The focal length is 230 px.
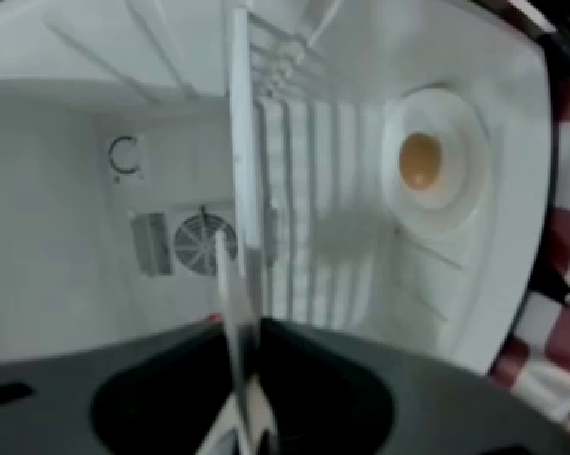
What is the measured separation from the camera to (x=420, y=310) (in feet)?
0.878

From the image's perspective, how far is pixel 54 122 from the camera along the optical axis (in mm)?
137

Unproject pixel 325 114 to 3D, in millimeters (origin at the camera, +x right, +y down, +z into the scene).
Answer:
(53, -138, 271)

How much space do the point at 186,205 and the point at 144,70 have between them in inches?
6.62

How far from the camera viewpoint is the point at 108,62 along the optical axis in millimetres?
94

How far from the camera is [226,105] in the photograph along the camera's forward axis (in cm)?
23.6

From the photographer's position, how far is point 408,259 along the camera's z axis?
0.947 feet

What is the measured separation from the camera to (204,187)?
262mm

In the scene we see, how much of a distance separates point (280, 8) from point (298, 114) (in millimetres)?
187

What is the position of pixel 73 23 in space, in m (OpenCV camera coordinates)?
(-0.089, -0.090, 0.052)

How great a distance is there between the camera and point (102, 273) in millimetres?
228

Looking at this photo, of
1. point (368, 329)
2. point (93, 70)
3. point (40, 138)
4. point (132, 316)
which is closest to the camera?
point (93, 70)

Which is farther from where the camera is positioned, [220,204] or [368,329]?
[368,329]

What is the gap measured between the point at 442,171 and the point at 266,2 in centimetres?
21.5

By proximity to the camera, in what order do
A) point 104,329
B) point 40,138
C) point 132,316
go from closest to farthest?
point 40,138 → point 104,329 → point 132,316

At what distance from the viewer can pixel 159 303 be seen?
29.4 cm

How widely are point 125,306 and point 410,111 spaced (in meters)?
0.432

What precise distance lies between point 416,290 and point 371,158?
0.178m

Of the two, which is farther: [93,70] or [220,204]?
[220,204]

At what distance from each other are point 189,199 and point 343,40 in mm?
226

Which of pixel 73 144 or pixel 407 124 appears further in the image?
pixel 407 124

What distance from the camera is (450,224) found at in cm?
21.8

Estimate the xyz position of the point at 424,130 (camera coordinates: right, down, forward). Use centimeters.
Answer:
(14.4, -9.4, 21.3)
